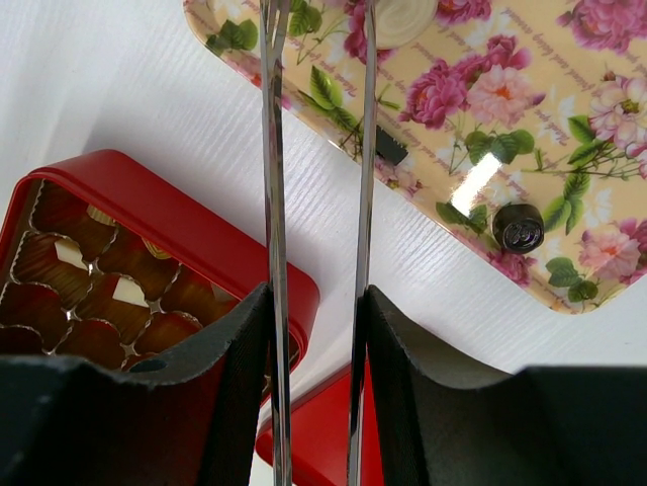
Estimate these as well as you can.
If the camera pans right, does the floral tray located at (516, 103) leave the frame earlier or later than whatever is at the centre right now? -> later
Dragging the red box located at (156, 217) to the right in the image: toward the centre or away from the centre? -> toward the centre
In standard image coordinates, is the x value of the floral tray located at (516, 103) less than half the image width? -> no
